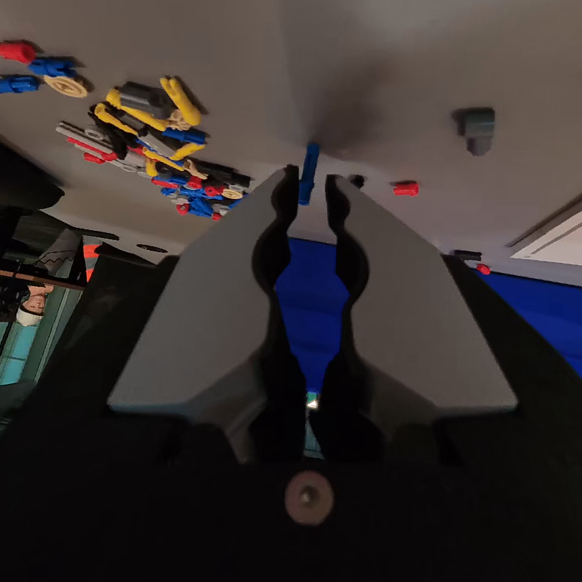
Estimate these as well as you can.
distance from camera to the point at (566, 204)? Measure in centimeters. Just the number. 15.5
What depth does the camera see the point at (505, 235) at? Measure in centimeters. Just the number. 20.6
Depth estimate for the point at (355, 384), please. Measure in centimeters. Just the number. 7.5
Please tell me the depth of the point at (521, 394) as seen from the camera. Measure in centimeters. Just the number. 6.7
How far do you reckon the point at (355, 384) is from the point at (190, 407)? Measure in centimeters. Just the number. 2.8
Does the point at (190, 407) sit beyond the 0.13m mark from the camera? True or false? False.
